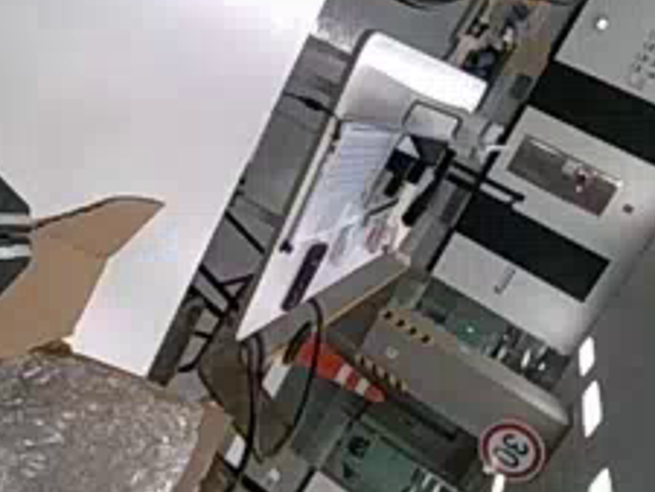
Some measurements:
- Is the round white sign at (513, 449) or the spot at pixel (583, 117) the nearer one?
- the round white sign at (513, 449)
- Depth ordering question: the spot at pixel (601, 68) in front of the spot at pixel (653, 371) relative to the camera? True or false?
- false
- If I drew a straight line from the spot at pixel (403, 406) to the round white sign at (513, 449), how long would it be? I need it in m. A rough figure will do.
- 7.2 m
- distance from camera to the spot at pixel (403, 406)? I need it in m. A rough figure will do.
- 11.8 m
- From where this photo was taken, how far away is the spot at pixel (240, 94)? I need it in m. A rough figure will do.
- 0.5 m
